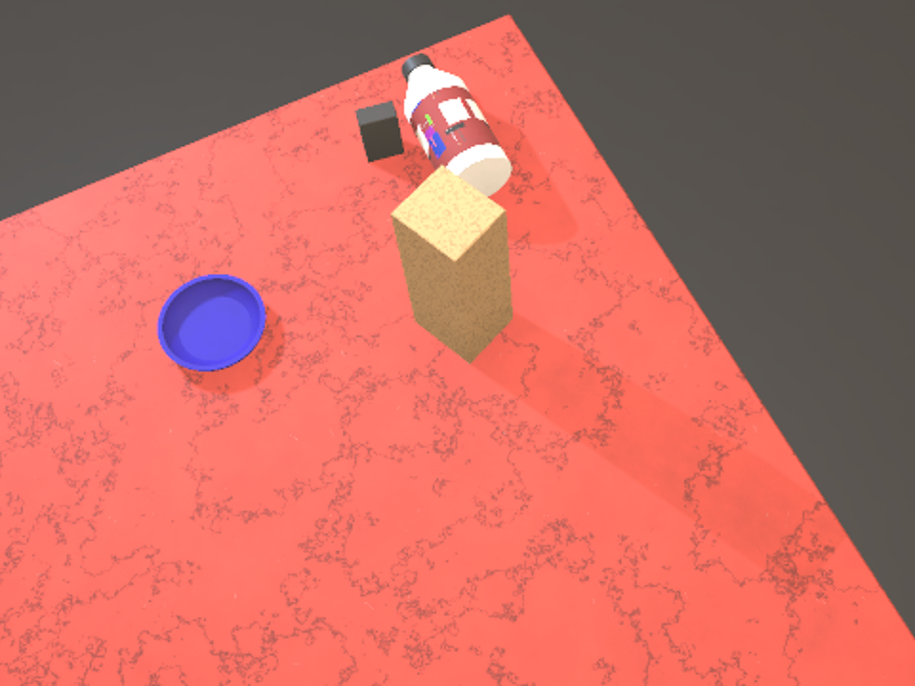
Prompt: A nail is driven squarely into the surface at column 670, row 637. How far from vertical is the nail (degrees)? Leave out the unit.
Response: 0

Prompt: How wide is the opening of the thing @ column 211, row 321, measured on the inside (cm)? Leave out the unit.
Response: 8.4

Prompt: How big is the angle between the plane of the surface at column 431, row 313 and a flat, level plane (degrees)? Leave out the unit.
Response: 90

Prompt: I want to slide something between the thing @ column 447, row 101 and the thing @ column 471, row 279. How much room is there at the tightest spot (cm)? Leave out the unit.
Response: 6.9

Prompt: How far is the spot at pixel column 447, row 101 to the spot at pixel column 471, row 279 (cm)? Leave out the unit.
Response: 23.1

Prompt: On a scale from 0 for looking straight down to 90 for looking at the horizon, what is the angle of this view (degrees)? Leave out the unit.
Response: 26

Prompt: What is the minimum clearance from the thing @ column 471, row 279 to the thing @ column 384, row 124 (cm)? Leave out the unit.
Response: 14.4

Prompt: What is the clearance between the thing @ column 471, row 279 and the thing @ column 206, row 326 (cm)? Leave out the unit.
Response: 12.7

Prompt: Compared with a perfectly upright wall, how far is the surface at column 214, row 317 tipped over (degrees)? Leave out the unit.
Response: 90

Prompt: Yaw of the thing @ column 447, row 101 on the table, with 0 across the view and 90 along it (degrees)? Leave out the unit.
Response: 66

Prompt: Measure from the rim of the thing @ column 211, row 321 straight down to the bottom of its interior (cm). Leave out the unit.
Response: 1.3

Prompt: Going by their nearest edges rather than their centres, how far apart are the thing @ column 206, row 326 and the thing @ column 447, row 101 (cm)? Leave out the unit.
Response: 18.7

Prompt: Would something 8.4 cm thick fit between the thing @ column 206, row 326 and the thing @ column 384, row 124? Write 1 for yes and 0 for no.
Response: 1

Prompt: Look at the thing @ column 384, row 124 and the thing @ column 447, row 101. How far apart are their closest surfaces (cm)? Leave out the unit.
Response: 1.0

